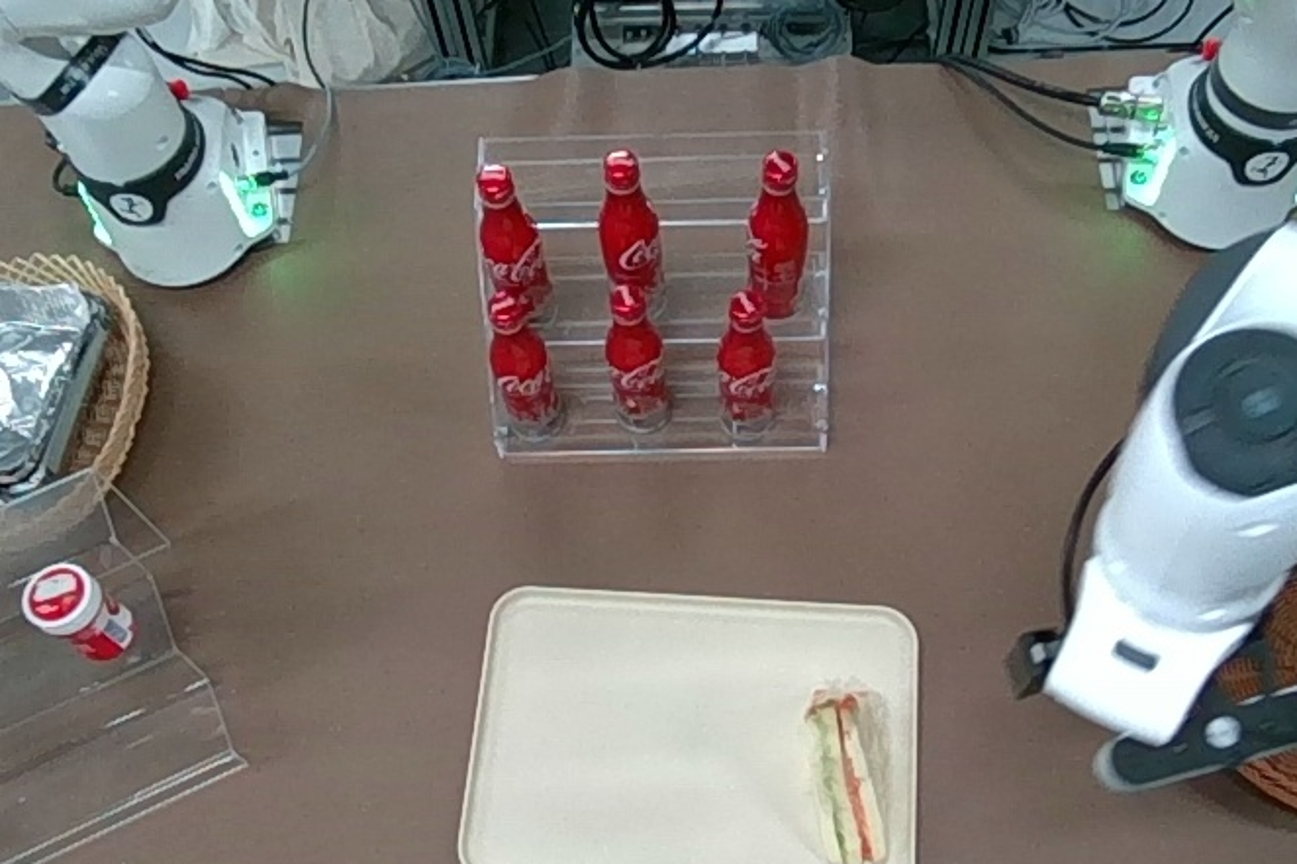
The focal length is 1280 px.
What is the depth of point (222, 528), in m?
1.191
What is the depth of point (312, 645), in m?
1.143
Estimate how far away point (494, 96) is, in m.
1.360
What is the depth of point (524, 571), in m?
1.163
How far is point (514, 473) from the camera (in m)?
1.196
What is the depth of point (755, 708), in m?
1.097
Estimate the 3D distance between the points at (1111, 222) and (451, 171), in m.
0.676
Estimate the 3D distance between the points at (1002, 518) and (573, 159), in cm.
57.2
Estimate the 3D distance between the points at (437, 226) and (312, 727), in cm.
53.6
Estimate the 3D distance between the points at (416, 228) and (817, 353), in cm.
43.9
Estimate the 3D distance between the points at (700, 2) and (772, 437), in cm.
122.4
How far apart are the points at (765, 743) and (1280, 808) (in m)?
0.424
